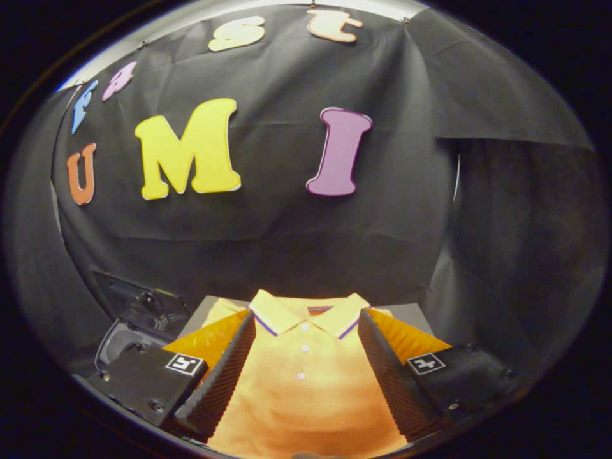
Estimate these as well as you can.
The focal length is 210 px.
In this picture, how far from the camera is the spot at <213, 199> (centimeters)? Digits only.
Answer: 55.4
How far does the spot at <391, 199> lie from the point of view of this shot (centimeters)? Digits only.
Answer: 54.5
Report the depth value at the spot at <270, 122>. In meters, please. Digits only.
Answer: 0.466
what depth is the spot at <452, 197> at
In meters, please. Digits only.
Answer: 0.477
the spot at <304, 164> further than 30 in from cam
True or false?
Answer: false
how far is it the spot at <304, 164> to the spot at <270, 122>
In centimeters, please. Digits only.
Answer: 16.2
